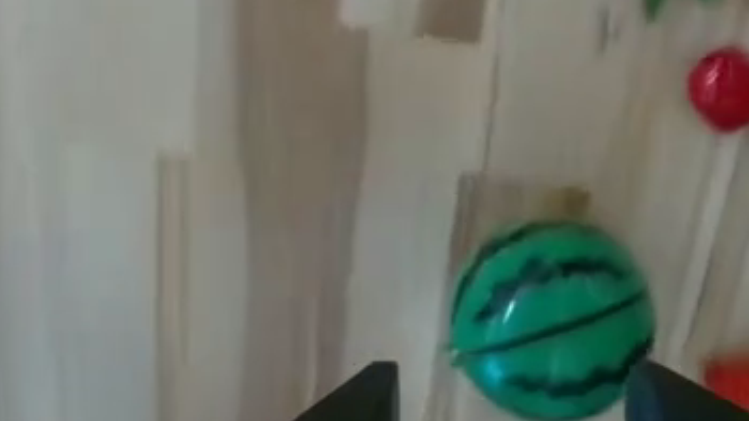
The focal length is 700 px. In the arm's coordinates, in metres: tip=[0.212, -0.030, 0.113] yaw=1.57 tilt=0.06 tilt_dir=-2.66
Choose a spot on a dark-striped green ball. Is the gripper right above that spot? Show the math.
Dark-striped green ball: pixel (553, 321)
Going straight down, the gripper lands at: (509, 253)
Gap right in the image: about 0.012 m
Gap up in the image: about -0.017 m
Image right, in the arm's axes = (cos(yaw), sin(yaw)) = (cos(1.57), sin(1.57)) = (0.001, 1.000)
Image up, in the arm's axes = (-sin(yaw), cos(yaw)) = (-1.000, 0.001)
Move = gap right * image right + gap up * image up = 0.012 * (0.001, 1.000) + (-0.017) * (-1.000, 0.001) = (0.017, 0.012) m
Goal = tip + move = (0.212, -0.030) + (0.017, 0.012) = (0.229, -0.018) m
Distance to move = sqrt(0.017^2 + 0.012^2) = 0.021 m
Lined up (within 0.02 m)? 0.021 >= 0.02, so no
